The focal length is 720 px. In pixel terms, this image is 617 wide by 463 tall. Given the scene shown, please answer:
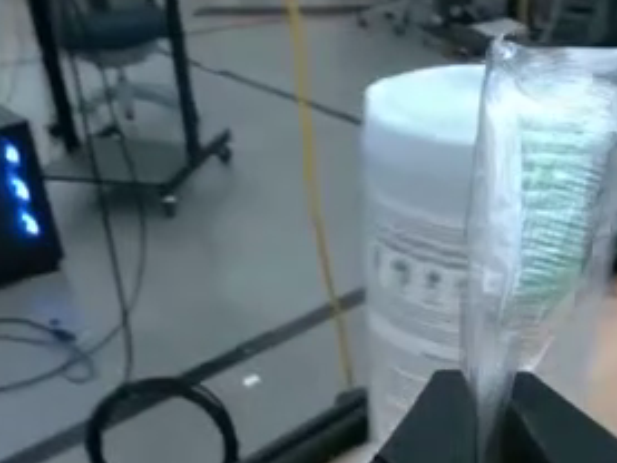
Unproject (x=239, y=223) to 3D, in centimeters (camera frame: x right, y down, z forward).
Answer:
(-23.2, -2.4, 264.4)

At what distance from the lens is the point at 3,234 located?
2327 millimetres

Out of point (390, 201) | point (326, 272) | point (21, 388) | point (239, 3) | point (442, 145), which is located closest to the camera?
point (442, 145)

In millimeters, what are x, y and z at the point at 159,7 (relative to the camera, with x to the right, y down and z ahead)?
(-591, -912, 3134)

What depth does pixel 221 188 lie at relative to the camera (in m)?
2.94

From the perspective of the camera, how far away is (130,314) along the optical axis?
2.15 m

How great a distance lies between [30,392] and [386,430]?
172.1cm

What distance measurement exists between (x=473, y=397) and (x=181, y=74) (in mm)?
2870

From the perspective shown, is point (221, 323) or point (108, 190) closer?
point (221, 323)

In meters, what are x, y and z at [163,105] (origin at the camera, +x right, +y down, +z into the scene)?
(-0.648, -0.576, 3.518)

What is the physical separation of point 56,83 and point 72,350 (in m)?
1.36

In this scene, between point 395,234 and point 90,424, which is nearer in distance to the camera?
point 395,234

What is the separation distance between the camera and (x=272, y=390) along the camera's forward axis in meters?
1.80

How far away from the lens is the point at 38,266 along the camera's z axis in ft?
7.93

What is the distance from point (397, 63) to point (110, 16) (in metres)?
1.83

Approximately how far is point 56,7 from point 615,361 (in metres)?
2.88

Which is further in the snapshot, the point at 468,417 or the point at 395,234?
the point at 395,234

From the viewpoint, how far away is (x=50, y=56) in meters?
2.93

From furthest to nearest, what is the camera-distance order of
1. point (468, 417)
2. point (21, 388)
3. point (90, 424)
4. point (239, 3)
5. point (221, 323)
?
point (239, 3), point (221, 323), point (21, 388), point (90, 424), point (468, 417)

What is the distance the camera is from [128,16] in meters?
3.05

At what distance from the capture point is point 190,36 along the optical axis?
513.7 cm

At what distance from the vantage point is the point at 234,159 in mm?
3202

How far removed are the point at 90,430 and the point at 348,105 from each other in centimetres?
255.8
